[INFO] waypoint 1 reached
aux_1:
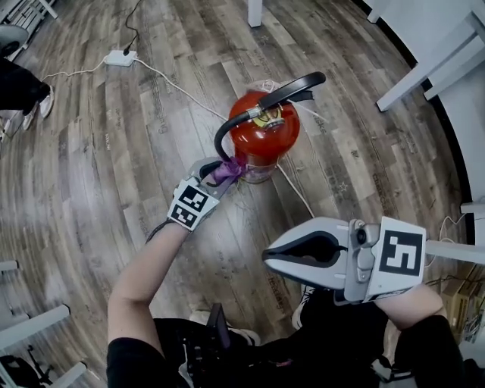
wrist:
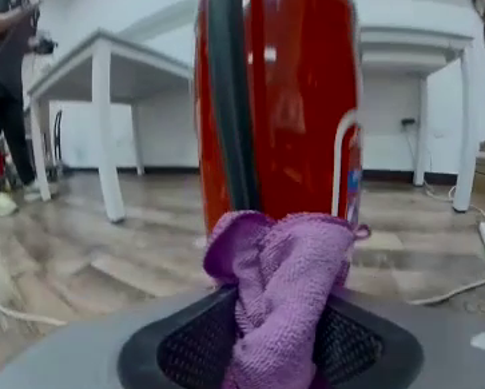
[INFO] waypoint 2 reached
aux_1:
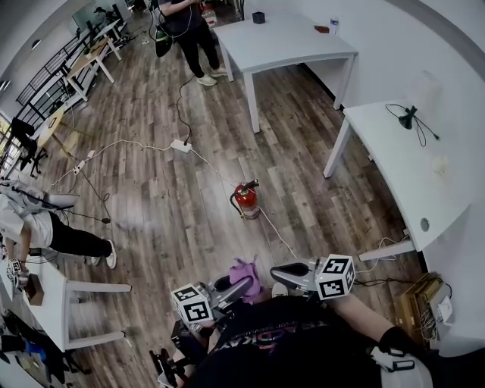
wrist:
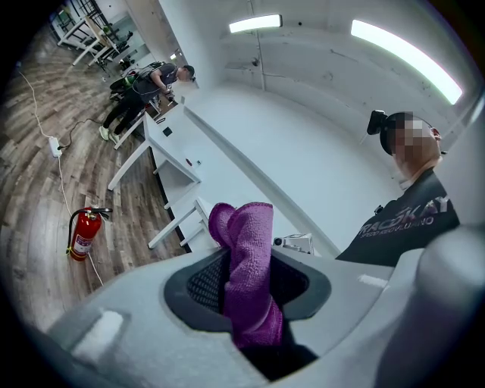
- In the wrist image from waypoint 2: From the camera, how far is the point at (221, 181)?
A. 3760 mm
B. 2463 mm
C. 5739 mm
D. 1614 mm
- D
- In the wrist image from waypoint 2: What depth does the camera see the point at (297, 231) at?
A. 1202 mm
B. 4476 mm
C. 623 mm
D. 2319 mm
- A
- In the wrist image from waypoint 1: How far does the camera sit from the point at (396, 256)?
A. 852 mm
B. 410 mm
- B
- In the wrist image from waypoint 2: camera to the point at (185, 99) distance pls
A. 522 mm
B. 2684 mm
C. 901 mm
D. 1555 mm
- B
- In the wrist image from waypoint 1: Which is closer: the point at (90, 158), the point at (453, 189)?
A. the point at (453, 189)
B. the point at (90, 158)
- A
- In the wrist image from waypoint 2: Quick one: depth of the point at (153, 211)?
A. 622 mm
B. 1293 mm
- B
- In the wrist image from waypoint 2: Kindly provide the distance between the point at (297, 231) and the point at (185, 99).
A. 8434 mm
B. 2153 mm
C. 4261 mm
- C
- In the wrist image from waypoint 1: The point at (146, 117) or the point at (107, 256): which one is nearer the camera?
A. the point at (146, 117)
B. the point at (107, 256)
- B
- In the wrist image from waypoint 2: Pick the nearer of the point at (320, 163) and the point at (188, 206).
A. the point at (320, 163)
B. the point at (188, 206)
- A
